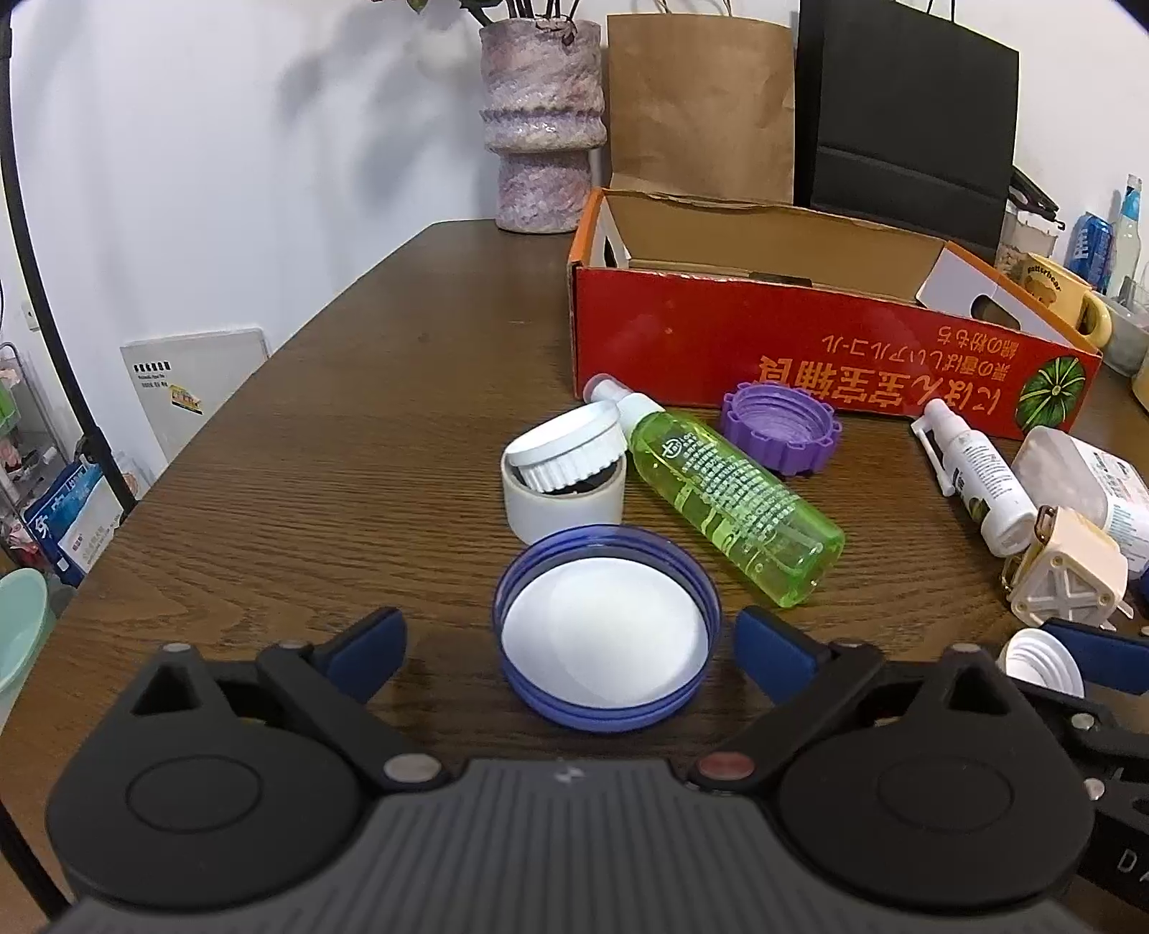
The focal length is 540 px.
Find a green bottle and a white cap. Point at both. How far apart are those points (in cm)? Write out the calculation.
Green bottle: at (775, 537), depth: about 15.6 cm
White cap: at (568, 449), depth: about 16.6 cm
Gap across the image: about 6.9 cm
Depth gap = 16.6 - 15.6 = 1.0 cm
Straight-line distance = sqrt(gap across the image^2 + depth gap^2) = sqrt(6.9^2 + 1.0^2) = 7.0 cm
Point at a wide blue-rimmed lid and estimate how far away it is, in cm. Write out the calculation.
Position in the image: (648, 604)
Edges: (494, 629), (719, 629)
Size in pixels = 719 - 494 = 225 px
True size: about 6.6 cm
Distance from the camera = focal length * true size / size in pixels = 540 * 6.6 / 225 = 15.8 cm
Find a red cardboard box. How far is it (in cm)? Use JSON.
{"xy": [691, 299], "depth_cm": 22.0}
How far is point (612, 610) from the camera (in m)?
0.159
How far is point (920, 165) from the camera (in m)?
0.406
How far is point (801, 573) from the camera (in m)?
0.150
